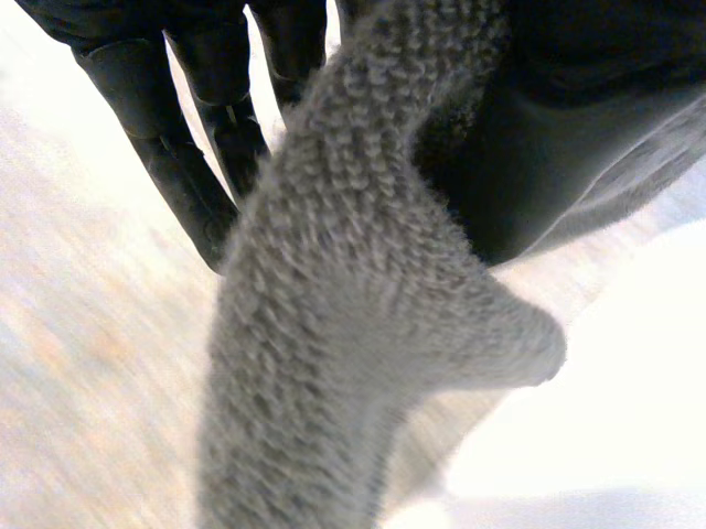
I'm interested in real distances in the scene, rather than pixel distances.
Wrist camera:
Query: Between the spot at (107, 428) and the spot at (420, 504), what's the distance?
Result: The spot at (107, 428) and the spot at (420, 504) sit about 40 cm from each other.
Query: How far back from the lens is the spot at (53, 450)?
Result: From the look of it, the spot at (53, 450) is 48 cm from the camera.
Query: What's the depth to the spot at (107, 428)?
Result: The scene depth at the spot at (107, 428) is 50 cm.
